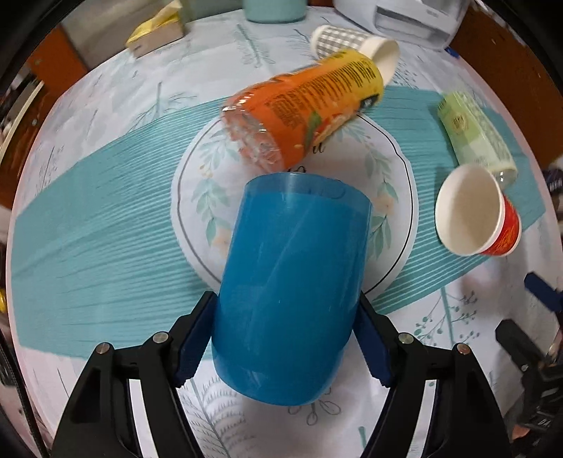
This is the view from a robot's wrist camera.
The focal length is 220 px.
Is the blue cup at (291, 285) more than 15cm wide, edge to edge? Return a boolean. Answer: False
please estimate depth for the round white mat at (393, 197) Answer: That's 15.4cm.
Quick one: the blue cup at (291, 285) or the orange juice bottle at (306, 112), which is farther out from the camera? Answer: The orange juice bottle, it's more distant.
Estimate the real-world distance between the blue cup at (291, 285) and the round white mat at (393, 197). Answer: Just about 12.4cm.
